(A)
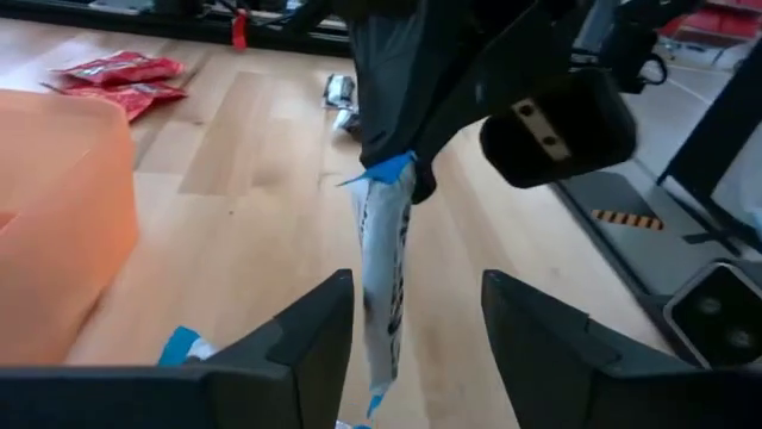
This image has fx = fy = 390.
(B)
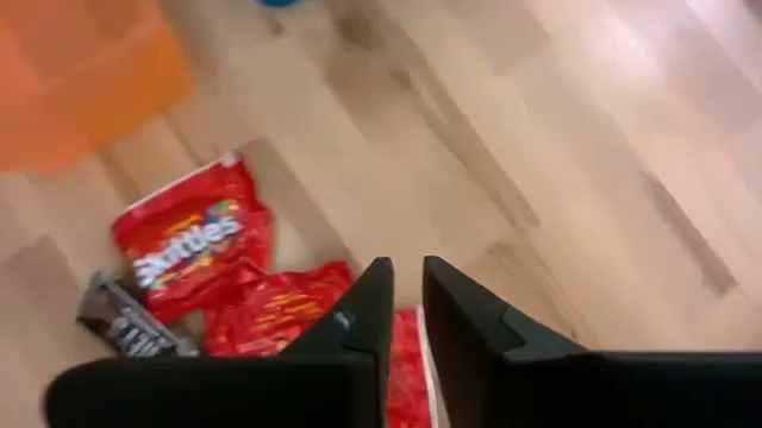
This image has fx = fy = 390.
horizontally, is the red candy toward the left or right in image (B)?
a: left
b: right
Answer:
a
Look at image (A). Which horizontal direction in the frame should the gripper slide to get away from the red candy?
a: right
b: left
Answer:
a
